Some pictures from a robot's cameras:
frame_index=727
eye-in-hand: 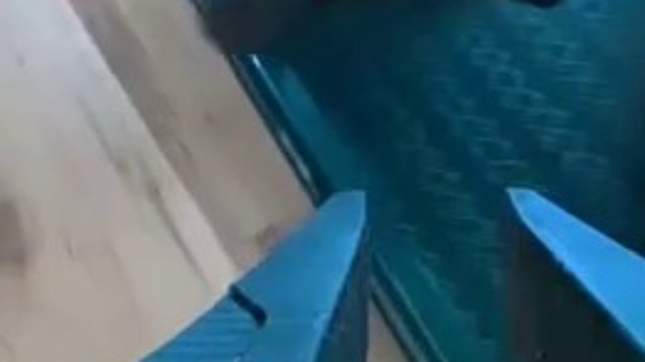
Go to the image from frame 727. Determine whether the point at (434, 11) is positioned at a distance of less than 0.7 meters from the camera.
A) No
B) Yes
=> B
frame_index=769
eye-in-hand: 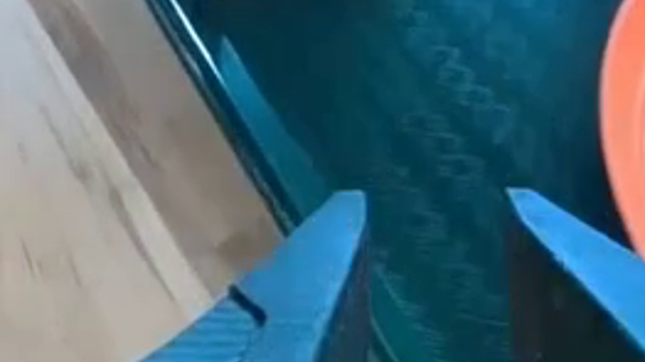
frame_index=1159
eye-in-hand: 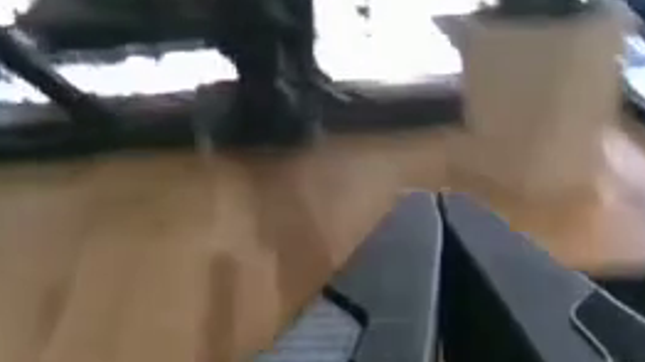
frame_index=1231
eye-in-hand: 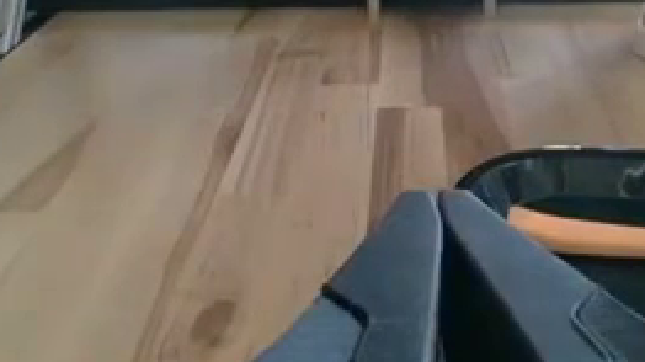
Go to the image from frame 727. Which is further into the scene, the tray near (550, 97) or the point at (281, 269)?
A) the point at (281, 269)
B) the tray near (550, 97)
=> B
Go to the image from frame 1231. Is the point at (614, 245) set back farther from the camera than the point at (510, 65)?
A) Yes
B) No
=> B
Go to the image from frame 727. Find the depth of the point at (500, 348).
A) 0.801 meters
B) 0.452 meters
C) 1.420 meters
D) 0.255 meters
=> D
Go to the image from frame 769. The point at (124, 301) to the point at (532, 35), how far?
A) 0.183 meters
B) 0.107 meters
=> A
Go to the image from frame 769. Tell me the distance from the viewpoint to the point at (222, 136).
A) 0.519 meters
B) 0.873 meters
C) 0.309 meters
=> C
